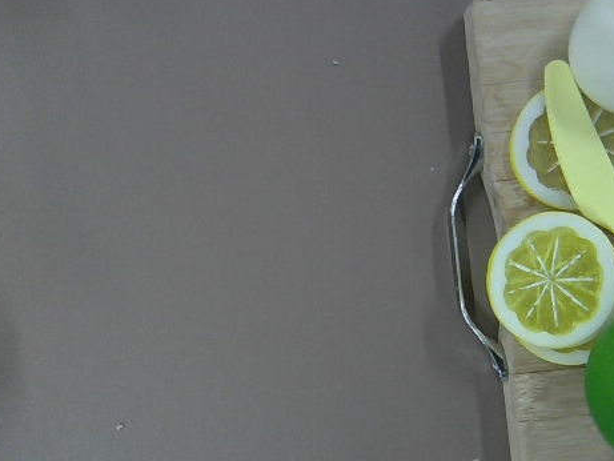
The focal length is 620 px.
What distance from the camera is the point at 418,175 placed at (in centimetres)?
29.8

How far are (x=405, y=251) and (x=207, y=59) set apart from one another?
13.3cm

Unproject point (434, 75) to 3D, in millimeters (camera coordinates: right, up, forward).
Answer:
(61, 74, 299)

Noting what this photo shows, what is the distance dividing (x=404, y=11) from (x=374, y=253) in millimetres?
117

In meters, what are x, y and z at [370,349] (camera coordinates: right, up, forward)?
(0.031, -0.057, 0.297)

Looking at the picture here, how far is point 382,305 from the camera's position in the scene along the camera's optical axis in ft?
0.975

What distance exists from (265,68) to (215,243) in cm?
8.8

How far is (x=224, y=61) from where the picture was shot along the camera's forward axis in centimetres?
30.0

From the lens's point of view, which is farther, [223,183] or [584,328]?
[223,183]

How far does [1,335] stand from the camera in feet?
0.977

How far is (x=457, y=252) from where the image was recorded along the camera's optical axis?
29.5cm

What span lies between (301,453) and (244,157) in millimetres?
145

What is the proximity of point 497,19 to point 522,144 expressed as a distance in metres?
0.059

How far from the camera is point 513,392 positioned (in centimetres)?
28.2

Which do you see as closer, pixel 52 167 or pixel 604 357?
pixel 604 357

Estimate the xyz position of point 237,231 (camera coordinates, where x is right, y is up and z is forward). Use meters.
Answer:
(-0.033, 0.000, 0.299)

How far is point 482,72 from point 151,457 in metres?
0.239

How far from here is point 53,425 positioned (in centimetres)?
29.6

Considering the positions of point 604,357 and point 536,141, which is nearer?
point 604,357

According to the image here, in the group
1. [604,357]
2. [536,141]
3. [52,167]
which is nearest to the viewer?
[604,357]

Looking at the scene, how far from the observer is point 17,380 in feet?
0.975

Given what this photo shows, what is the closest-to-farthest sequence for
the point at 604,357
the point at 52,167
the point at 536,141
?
the point at 604,357
the point at 536,141
the point at 52,167

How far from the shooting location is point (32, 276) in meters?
0.298
